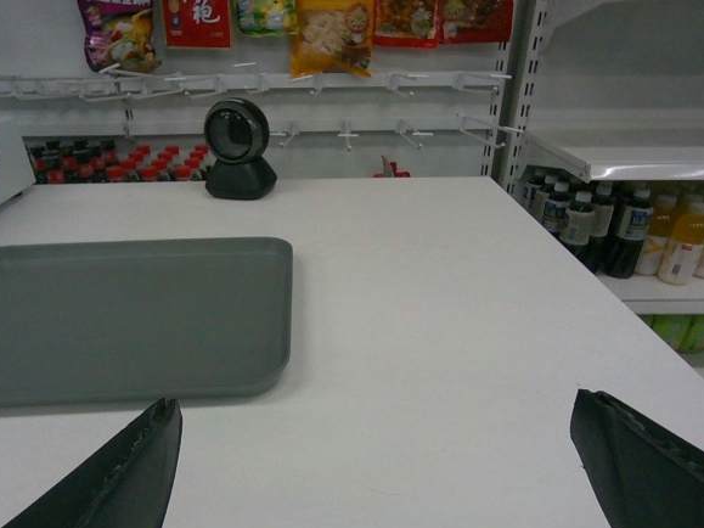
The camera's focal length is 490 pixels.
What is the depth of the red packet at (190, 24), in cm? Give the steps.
Real size ≈ 14.5 cm
Endpoints: (164, 24), (229, 24)
Size in pixels = 229 - 164 = 65 px
Distance = focal length * real size / size in pixels = 490 * 14.5 / 65 = 109.3 cm
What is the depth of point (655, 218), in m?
1.129
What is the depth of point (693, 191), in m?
1.168
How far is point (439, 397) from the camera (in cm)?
35.2
